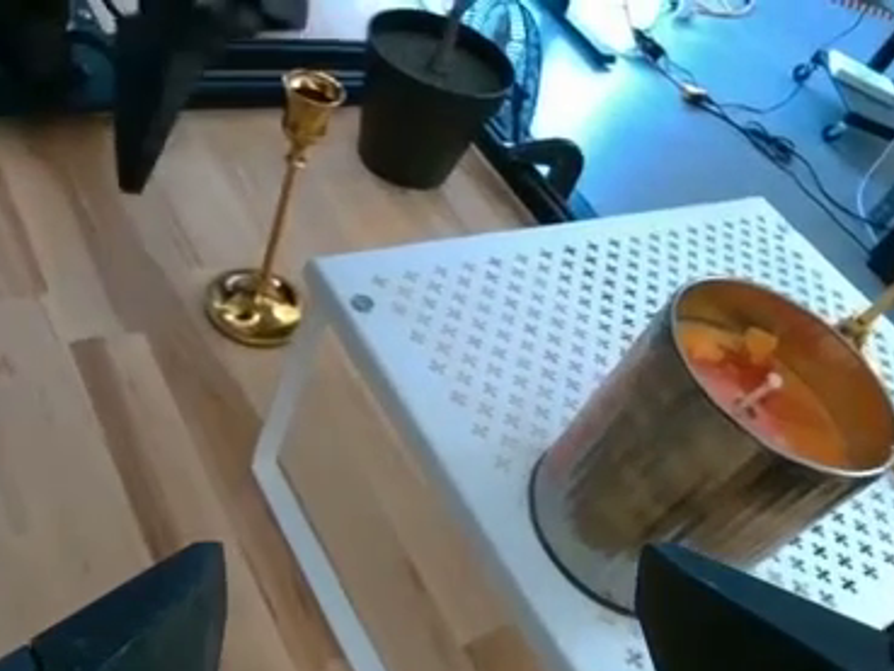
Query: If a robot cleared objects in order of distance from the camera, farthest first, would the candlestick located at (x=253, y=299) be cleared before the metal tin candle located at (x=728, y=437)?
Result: yes
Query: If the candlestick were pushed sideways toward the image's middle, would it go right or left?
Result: right
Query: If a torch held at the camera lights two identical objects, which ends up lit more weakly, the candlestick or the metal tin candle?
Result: the candlestick
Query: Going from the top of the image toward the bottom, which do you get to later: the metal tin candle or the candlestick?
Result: the metal tin candle
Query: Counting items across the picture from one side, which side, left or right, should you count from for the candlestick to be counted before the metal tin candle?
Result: left
